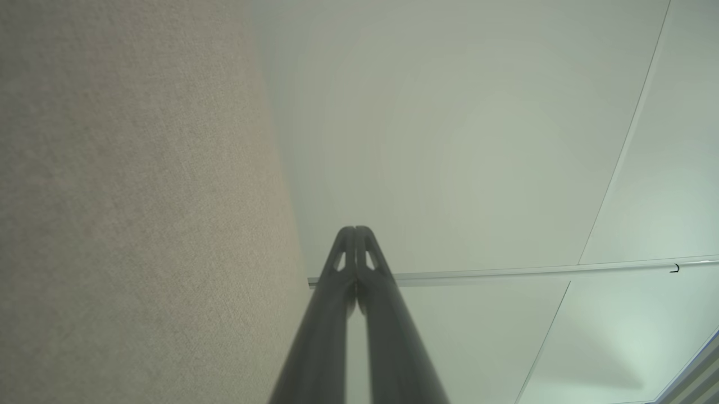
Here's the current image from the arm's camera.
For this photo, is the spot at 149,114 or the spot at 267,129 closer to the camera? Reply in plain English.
It's the spot at 149,114.
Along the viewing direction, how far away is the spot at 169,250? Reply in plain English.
It's about 182 millimeters away.
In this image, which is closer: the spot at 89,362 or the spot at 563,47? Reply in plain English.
The nearer one is the spot at 89,362.
